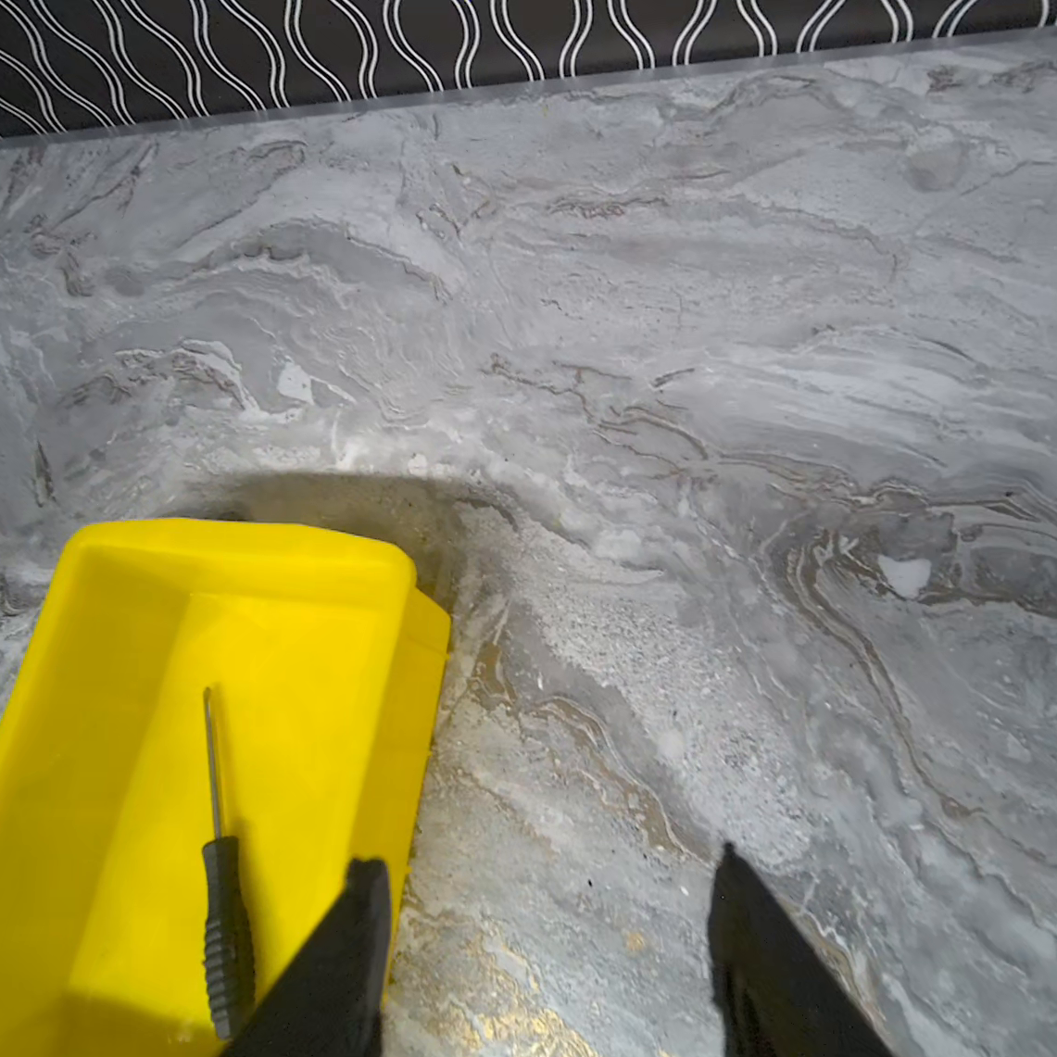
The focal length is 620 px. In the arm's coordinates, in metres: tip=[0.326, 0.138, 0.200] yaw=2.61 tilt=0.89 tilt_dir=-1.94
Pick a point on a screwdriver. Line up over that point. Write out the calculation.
Screwdriver: pixel (227, 920)
Where the gripper would land: (649, 861)
Error right in the image ≈ -0.187 m
Error up in the image ≈ -0.025 m
Image right, in the arm's axes = (cos(yaw), sin(yaw)) = (cos(2.61), sin(2.61)) = (-0.862, 0.507)
Image up, in the arm's axes = (-sin(yaw), cos(yaw)) = (-0.507, -0.862)
Move = error right * image right + error up * image up = -0.187 * (-0.862, 0.507) + (-0.025) * (-0.507, -0.862) = (0.174, -0.073) m
Target = tip + move = (0.326, 0.138) + (0.174, -0.073) = (0.500, 0.065) m
Length of the move = sqrt(0.174^2 + (-0.073)^2) = 0.189 m
Lined up already (within 0.02 m)? 0.189 >= 0.02, so no
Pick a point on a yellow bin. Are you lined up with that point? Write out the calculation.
Yellow bin: pixel (48, 1009)
Where the gripper would land: (649, 861)
Error right in the image ≈ -0.278 m
Error up in the image ≈ -0.062 m
Image right, in the arm's axes = (cos(yaw), sin(yaw)) = (cos(2.61), sin(2.61)) = (-0.862, 0.507)
Image up, in the arm's axes = (-sin(yaw), cos(yaw)) = (-0.507, -0.862)
Move = error right * image right + error up * image up = -0.278 * (-0.862, 0.507) + (-0.062) * (-0.507, -0.862) = (0.271, -0.088) m
Target = tip + move = (0.326, 0.138) + (0.271, -0.088) = (0.597, 0.050) m
Length of the move = sqrt(0.271^2 + (-0.088)^2) = 0.285 m
Lined up (within 0.02 m)? 0.285 >= 0.02, so no
